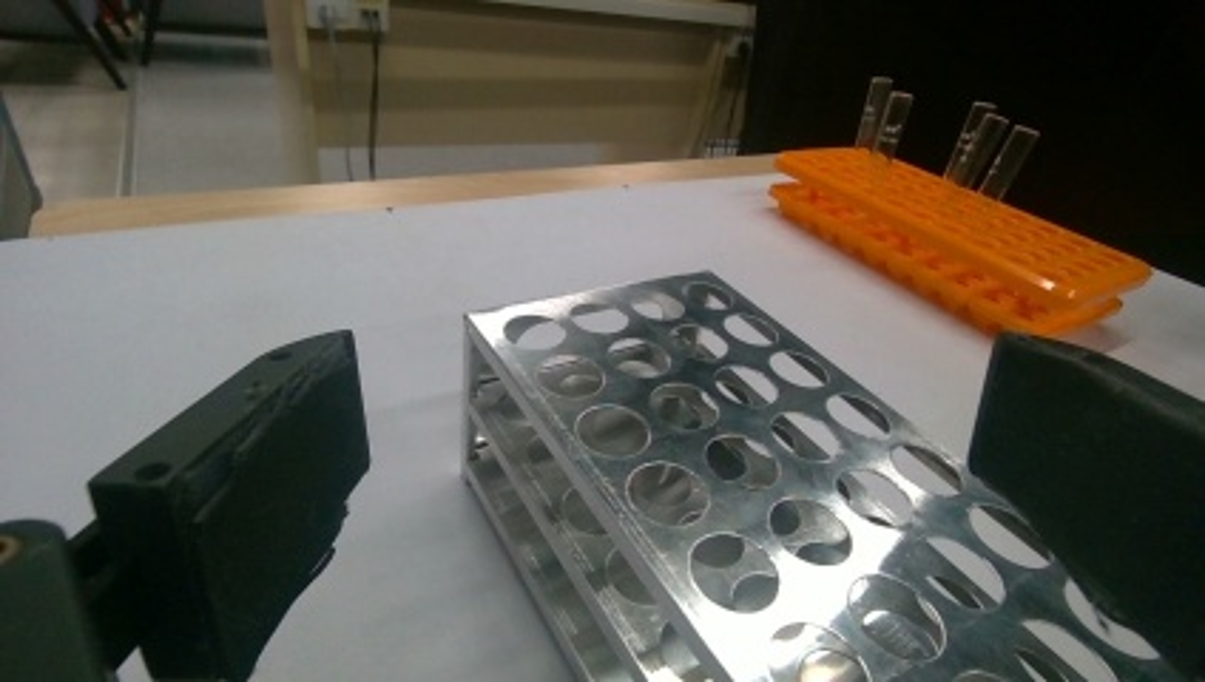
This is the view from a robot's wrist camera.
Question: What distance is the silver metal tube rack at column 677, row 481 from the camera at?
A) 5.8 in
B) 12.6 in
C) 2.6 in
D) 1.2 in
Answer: A

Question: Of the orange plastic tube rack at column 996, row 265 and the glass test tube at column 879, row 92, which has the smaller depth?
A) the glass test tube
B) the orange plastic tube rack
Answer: B

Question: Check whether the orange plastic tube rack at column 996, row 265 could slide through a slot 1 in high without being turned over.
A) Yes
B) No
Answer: B

